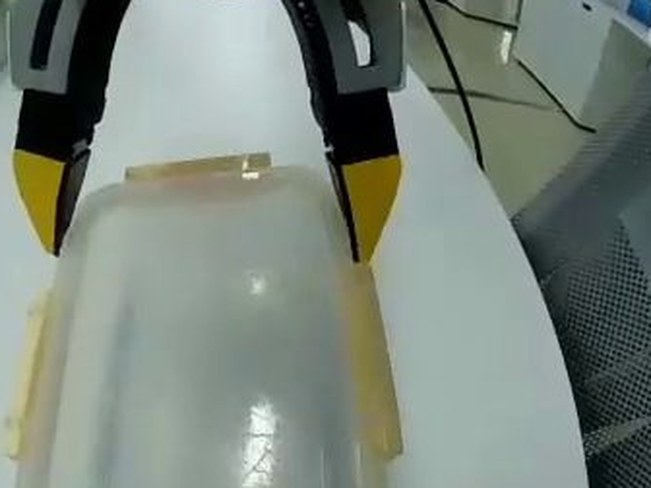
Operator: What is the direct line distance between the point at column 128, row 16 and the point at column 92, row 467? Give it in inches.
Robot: 24.4
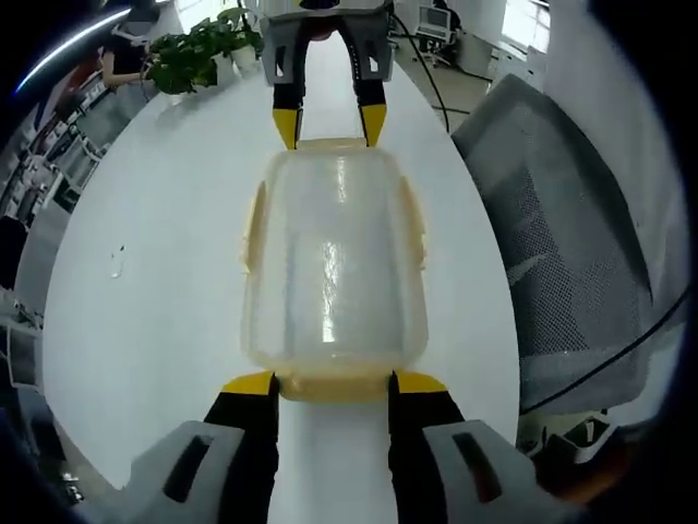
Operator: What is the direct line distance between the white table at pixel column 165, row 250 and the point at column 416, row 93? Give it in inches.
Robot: 22.6
